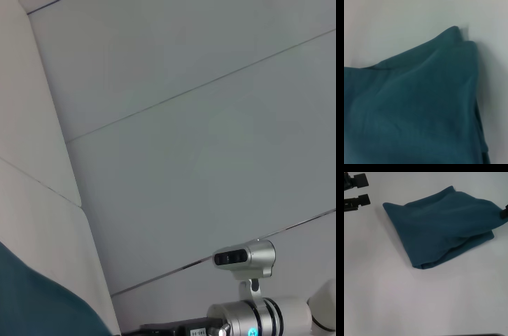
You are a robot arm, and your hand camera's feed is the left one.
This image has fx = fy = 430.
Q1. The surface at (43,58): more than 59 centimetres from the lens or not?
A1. Yes

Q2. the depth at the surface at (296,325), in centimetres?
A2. 56.2 centimetres

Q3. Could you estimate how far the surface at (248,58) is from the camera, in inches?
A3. 39.8 inches

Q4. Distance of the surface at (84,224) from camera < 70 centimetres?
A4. No

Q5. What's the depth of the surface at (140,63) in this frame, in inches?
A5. 41.8 inches

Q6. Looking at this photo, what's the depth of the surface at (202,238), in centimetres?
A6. 91.7 centimetres

